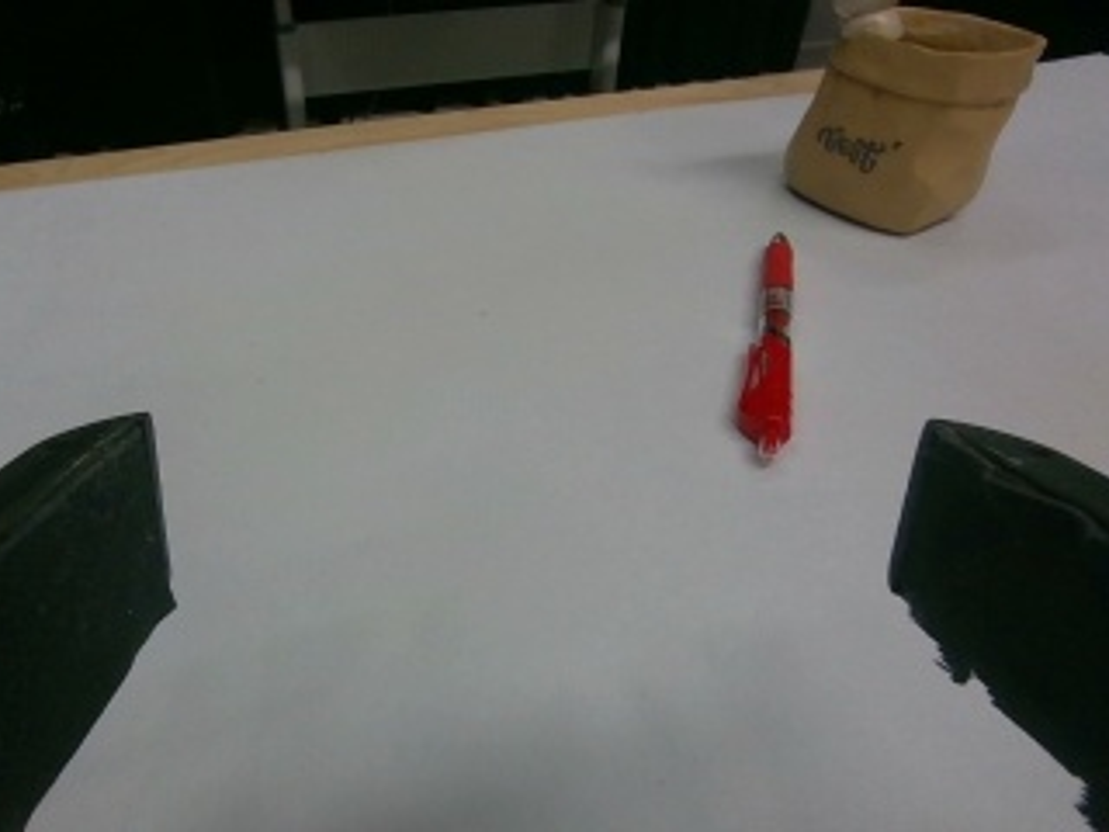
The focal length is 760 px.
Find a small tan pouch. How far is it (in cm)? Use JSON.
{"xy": [906, 116], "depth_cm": 31.5}
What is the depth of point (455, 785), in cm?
15.3
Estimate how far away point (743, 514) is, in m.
0.210
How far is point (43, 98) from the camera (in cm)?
157.6
